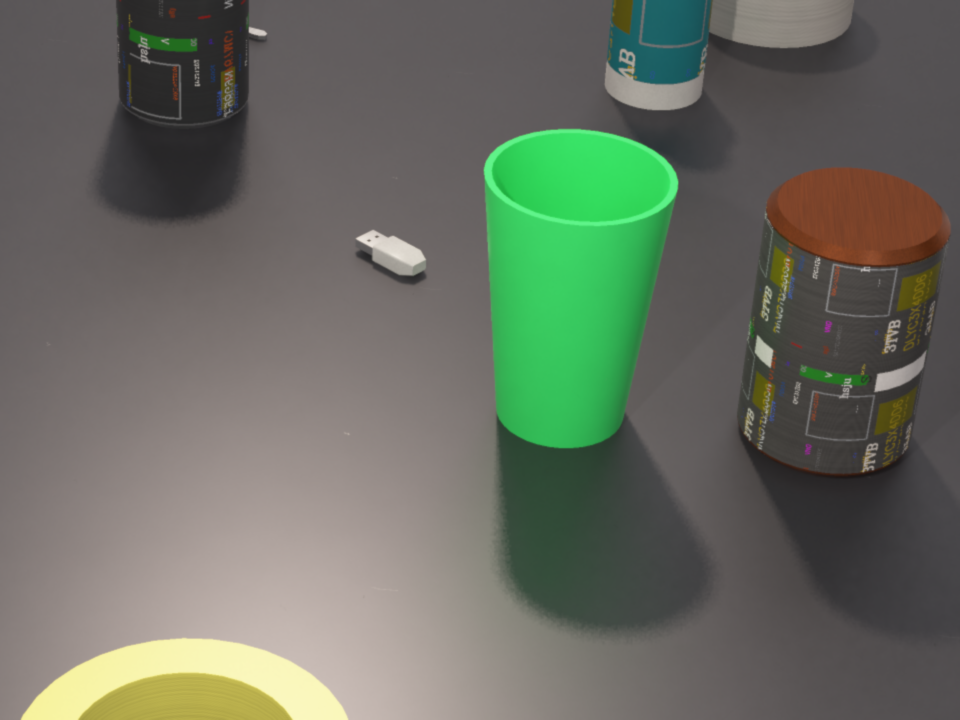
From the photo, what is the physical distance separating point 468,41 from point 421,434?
0.37 meters

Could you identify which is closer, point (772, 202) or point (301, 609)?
point (301, 609)

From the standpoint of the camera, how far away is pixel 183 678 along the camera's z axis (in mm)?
808

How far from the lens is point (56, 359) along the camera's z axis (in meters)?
1.04

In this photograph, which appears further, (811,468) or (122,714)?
(811,468)

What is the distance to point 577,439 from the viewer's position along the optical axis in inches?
39.56

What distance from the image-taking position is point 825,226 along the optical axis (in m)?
0.95

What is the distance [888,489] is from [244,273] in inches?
12.29

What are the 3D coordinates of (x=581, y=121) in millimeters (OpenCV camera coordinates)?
(52, -123, 1247)

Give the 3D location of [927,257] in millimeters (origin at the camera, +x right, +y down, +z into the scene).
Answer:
(176, -40, 946)

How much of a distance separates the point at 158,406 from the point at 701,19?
0.39 meters

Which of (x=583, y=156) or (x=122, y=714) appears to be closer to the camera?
(x=122, y=714)

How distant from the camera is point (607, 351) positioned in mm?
978

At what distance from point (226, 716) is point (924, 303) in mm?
333

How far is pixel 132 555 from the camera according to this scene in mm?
932

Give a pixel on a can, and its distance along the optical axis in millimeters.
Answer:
(841, 320), 953 millimeters

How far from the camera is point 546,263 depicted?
0.95m

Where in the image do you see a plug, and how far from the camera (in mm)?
(392, 253), 1112 mm

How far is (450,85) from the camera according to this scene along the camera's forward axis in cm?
127.2
